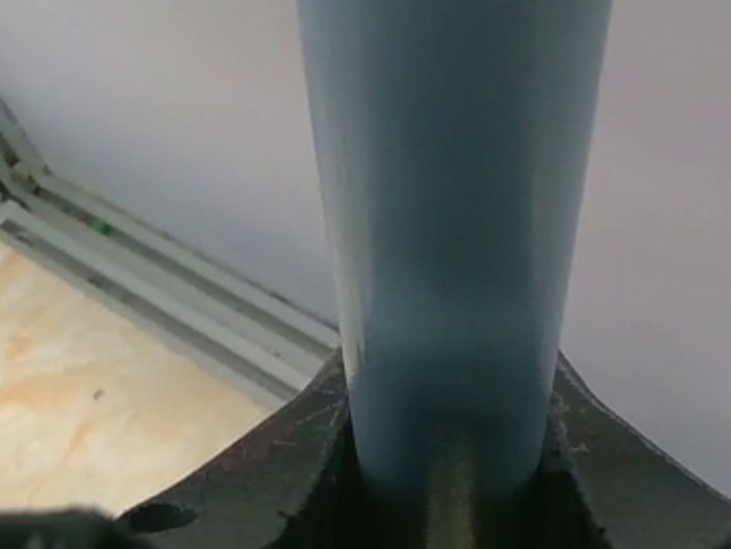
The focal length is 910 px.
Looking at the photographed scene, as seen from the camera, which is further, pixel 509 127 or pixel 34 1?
pixel 34 1

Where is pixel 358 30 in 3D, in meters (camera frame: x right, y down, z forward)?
(0.000, -0.016, 0.059)

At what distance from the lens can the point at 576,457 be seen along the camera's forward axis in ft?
0.290

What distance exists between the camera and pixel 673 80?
232 mm

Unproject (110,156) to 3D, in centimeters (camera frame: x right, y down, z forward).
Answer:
(-14.9, -7.1, 55.8)

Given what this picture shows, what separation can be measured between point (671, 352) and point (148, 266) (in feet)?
1.079

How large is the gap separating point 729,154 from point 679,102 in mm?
21

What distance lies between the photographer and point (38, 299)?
53.5 cm

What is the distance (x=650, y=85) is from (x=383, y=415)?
0.594 ft

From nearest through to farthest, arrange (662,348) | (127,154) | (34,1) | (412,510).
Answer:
(412,510), (662,348), (34,1), (127,154)

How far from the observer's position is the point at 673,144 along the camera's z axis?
9.85 inches

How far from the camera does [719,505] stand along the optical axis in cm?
7.6

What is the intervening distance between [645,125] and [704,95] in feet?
0.082

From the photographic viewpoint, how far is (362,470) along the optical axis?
9.9 centimetres

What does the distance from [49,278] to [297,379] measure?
0.543 ft

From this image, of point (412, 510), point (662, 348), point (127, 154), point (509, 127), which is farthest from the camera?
point (127, 154)

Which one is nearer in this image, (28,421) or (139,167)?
(28,421)

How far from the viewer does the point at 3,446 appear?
48.3 centimetres

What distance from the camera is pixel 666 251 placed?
28.8 centimetres

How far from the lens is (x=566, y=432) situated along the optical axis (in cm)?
9.5

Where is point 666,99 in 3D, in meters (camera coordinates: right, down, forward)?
(0.083, -0.048, 0.239)

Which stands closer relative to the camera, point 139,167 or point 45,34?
point 45,34
